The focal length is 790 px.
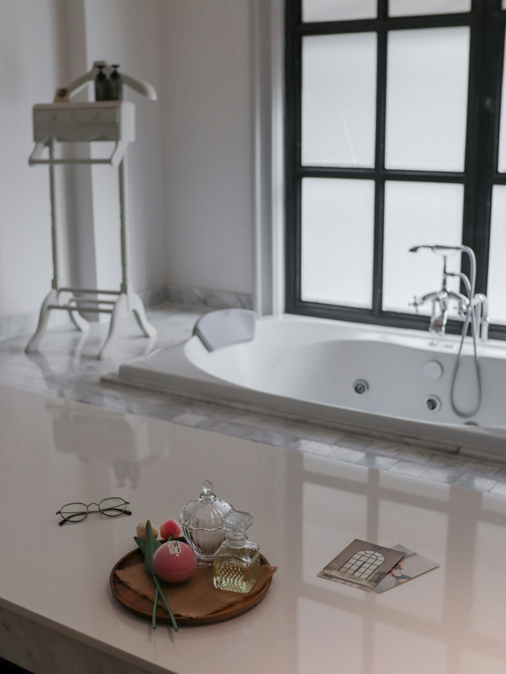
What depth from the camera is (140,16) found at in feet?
14.7

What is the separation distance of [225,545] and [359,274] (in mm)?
3400

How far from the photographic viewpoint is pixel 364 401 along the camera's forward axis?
12.2 feet

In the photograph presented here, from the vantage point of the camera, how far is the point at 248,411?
9.79ft

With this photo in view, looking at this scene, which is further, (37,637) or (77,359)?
(77,359)

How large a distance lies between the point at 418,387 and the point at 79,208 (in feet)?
7.03

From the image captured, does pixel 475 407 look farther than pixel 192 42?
No

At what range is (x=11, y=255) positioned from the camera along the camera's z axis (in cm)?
414

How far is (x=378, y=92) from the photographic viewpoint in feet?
13.4

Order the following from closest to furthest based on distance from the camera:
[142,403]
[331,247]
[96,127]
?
1. [142,403]
2. [96,127]
3. [331,247]

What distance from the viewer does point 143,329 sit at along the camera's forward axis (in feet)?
13.5

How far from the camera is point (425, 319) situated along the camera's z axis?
4.16 meters

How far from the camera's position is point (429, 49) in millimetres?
3930

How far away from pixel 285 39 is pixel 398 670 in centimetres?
391

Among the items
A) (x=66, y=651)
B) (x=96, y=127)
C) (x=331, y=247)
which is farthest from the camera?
(x=331, y=247)

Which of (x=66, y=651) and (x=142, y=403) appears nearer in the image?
(x=66, y=651)

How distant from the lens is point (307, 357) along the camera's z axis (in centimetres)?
386

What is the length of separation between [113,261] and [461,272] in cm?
194

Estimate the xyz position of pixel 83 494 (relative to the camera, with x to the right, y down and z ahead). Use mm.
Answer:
(-294, 273, 1370)

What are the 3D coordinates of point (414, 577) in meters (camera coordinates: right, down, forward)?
(0.23, 0.34, 1.10)

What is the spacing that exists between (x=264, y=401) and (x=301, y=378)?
0.89 m

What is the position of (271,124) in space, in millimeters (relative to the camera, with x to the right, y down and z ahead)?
(101, -1165, 4316)

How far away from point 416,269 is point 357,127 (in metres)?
0.83
